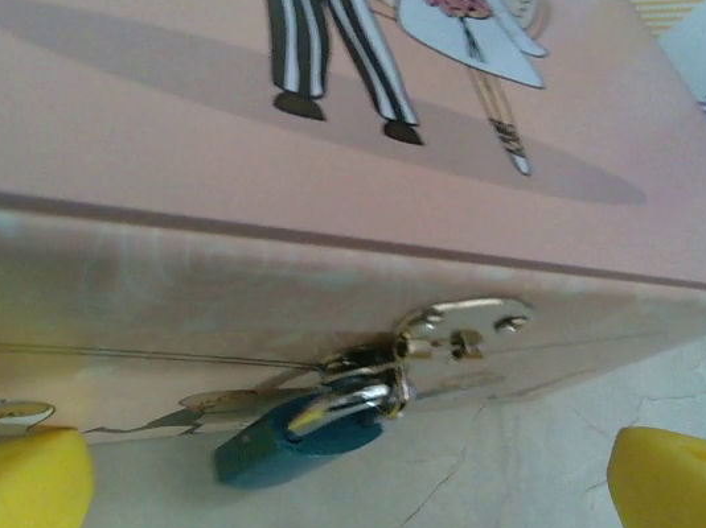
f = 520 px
In this image, the polished metal hasp seen at (466, 324) is behind the pink tin seen at (130, 75) by roughly 26 mm.
In this image, the padlock seen at (307, 430) is behind the surface at (361, 176) by roughly 30 mm.
In this image, the surface at (503, 483) is behind the surface at (195, 81) by roughly 102 mm.
In this image, the surface at (540, 498) is behind the surface at (12, 512) by roughly 92 mm.
